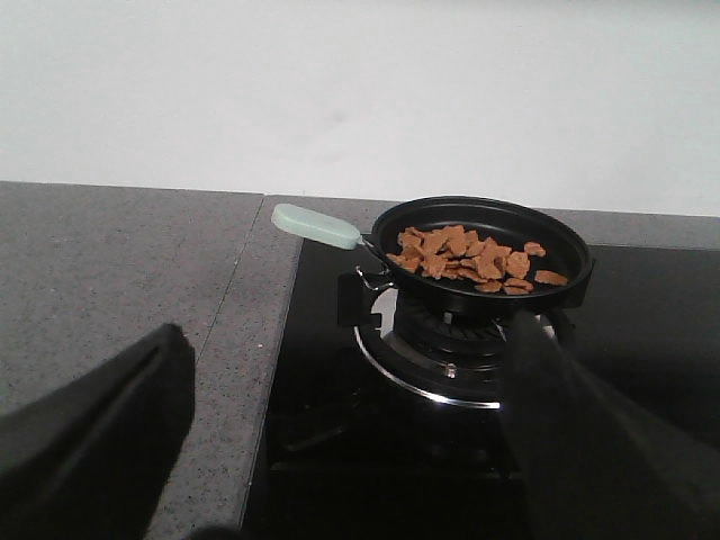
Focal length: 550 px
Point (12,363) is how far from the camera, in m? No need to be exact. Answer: Roughly 0.41 metres from the viewpoint.
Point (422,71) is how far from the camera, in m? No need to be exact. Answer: Roughly 0.63 metres from the viewpoint.
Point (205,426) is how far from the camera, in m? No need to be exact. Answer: Roughly 0.37 metres from the viewpoint.
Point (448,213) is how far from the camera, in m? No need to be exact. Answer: Roughly 0.50 metres from the viewpoint.
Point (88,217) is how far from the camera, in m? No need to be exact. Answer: Roughly 0.62 metres from the viewpoint.
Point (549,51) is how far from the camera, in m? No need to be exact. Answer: Roughly 0.61 metres from the viewpoint.
